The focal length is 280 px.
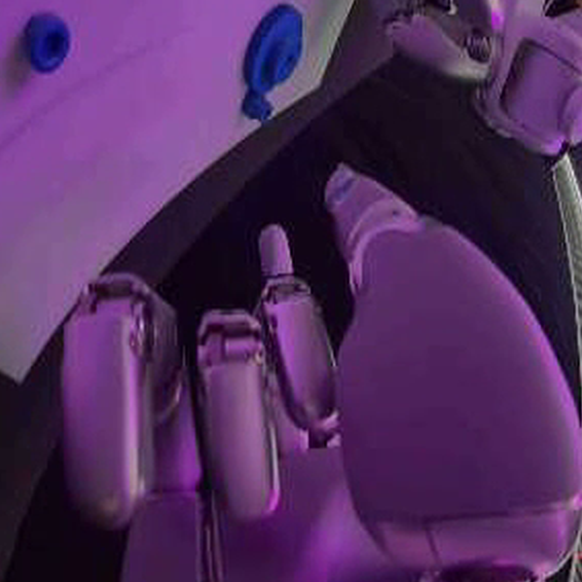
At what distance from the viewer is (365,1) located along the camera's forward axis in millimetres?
268

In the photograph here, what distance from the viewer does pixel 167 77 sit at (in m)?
0.135

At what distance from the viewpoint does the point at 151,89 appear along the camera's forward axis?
0.428 feet

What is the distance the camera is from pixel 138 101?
0.129 m

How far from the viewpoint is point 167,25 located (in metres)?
0.112
